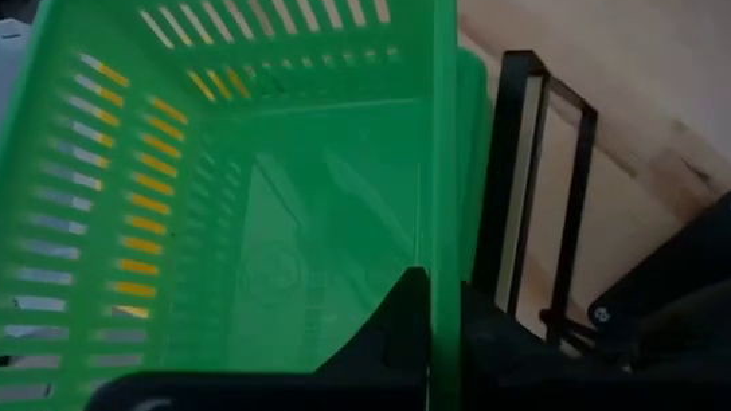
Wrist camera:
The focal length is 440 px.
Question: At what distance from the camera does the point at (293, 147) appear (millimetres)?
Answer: about 222 millimeters

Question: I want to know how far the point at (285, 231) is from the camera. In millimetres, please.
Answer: about 207 millimeters

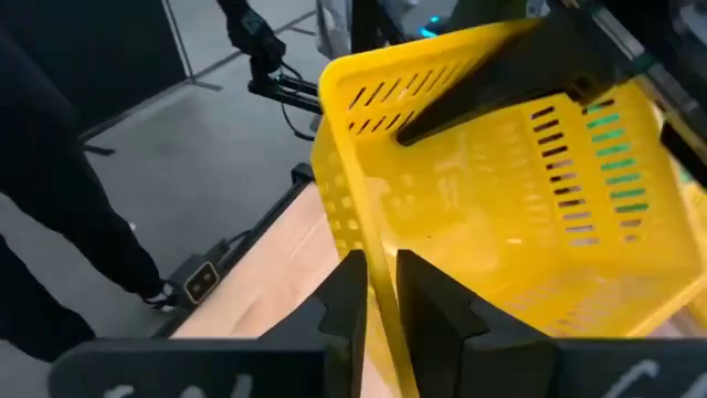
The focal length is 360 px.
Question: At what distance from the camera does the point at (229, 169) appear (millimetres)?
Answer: about 1824 millimeters

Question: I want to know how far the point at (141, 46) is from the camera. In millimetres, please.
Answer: about 2104 millimeters

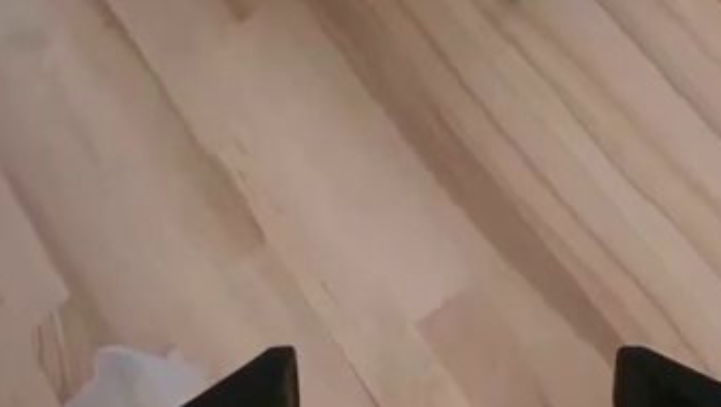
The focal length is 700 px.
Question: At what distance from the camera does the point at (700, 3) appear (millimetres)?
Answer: about 411 millimeters

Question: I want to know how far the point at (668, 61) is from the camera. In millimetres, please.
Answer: about 409 millimeters

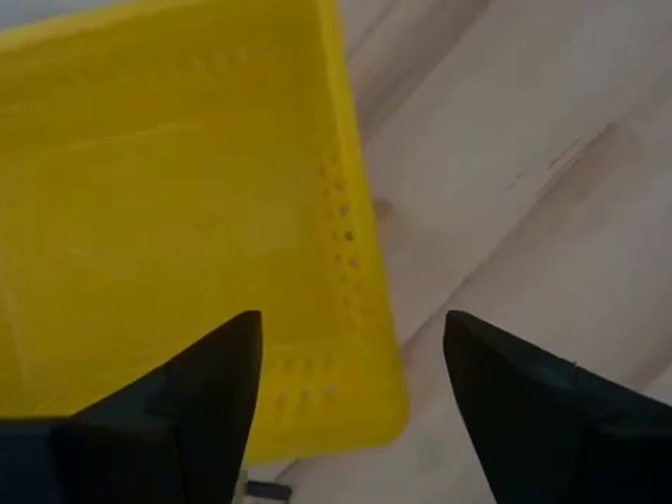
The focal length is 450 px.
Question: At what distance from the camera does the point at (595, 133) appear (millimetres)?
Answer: about 304 millimeters

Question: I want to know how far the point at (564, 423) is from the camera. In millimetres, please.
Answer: about 65 millimeters

